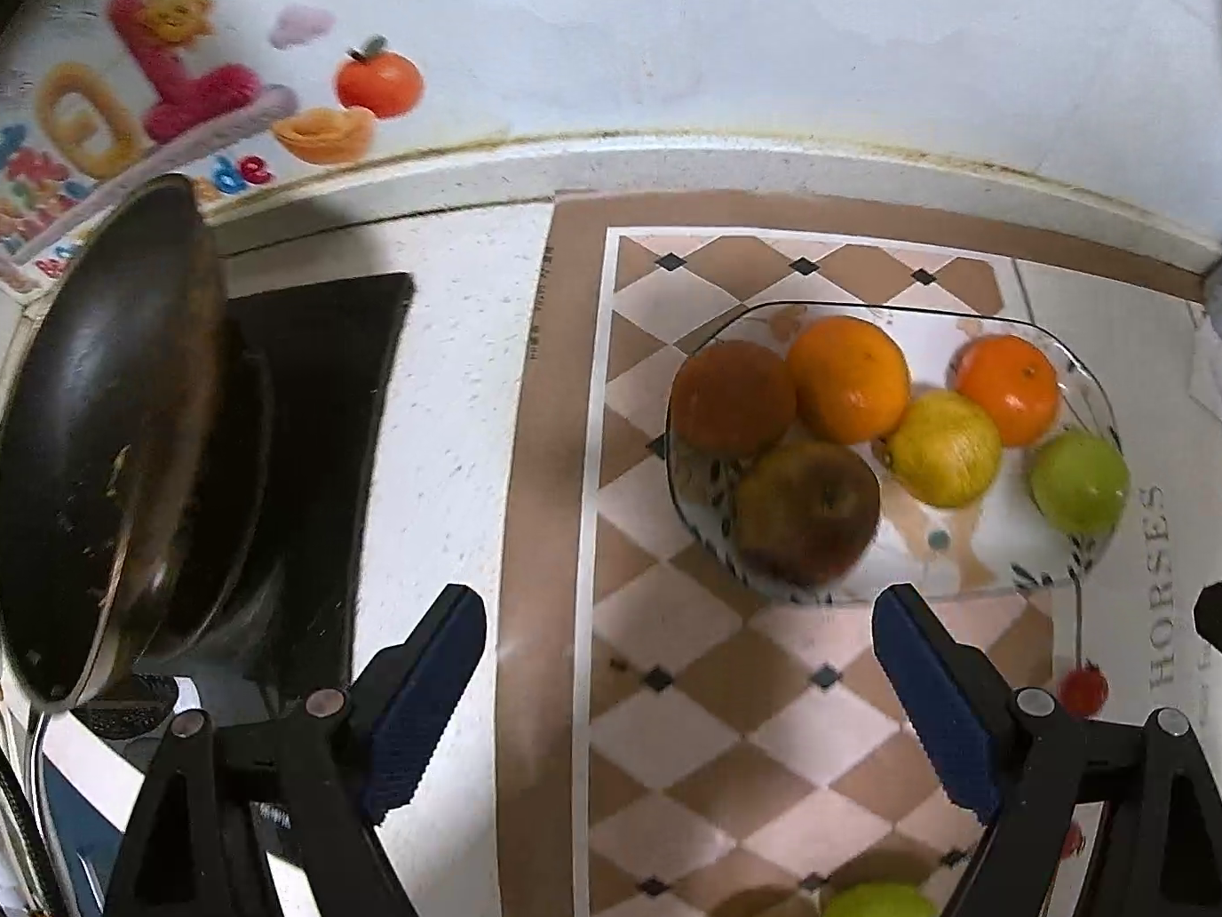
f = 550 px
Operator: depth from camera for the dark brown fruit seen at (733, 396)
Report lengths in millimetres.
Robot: 230mm
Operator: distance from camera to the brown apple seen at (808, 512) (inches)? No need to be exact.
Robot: 8in
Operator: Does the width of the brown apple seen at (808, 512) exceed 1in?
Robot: yes
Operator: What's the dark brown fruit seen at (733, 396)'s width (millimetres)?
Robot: 56mm
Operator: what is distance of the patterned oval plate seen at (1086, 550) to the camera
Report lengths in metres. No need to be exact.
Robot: 0.24m
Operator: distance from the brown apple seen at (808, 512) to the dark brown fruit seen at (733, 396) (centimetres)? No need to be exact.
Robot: 6cm
